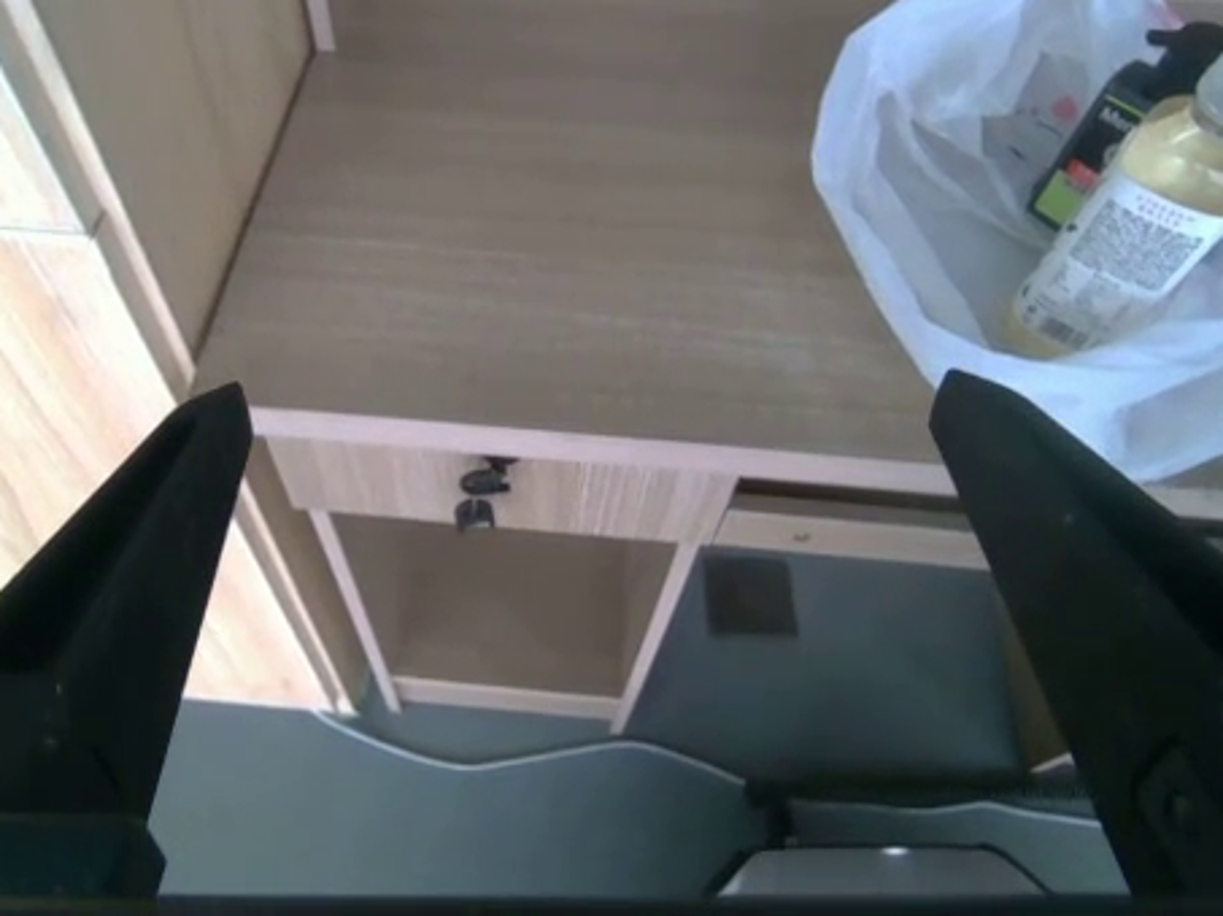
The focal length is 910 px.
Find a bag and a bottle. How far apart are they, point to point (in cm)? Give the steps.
Bag: at (970, 77), depth ≈ 60.0 cm
Bottle: at (1191, 171), depth ≈ 40.6 cm
Gap across the image ≈ 12.3 cm
Depth gap = 60.0 - 40.6 = 19.4 cm
Total distance = sqrt(gap across the image^2 + depth gap^2) = sqrt(12.3^2 + 19.4^2) = 23.0 cm
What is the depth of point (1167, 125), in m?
0.411
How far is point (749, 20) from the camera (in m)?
0.702
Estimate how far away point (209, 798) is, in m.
1.041
